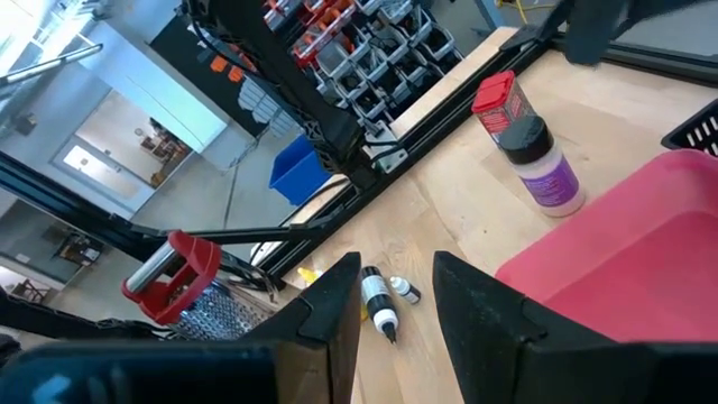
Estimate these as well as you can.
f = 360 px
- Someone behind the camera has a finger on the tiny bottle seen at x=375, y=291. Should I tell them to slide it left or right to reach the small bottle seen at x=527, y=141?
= right
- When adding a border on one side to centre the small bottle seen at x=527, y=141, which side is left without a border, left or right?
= left
